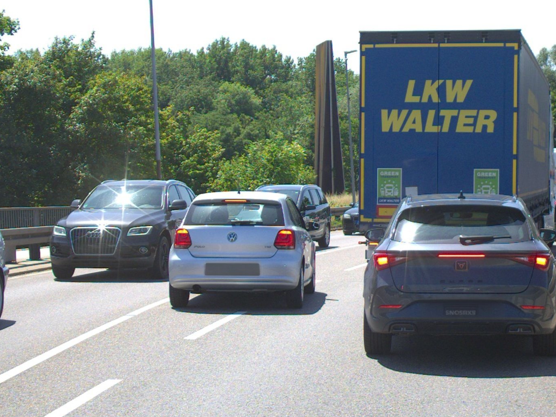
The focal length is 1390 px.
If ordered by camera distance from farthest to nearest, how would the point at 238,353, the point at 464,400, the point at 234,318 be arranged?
the point at 234,318, the point at 238,353, the point at 464,400

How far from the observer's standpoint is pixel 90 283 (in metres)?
21.2

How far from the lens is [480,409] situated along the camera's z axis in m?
9.48

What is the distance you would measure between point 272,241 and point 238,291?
738mm

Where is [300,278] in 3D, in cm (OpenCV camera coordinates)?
(27, 84, 1675)

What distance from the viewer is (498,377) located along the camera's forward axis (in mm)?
11176

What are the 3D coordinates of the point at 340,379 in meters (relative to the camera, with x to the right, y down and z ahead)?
(0.49, 1.33, 10.89)

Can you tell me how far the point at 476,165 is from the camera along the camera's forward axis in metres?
21.9

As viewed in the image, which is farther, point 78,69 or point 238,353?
point 78,69

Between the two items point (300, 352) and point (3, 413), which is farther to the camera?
point (300, 352)

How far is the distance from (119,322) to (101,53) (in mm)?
33690

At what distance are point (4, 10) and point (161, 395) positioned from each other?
3870 centimetres

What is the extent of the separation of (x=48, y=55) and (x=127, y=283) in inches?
1054

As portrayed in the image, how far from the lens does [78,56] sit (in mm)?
47780

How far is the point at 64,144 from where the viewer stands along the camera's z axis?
44.5m

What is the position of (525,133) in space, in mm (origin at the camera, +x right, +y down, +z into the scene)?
(3844, -1161, 21478)

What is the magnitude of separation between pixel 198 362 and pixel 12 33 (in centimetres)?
3880

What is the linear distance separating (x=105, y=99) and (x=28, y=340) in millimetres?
30452

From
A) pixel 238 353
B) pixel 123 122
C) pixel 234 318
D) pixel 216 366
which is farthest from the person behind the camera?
pixel 123 122

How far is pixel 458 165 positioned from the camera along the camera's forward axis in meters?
22.0

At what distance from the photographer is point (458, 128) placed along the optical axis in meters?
22.0

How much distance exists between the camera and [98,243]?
22781 millimetres

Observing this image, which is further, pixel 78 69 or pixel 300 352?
pixel 78 69
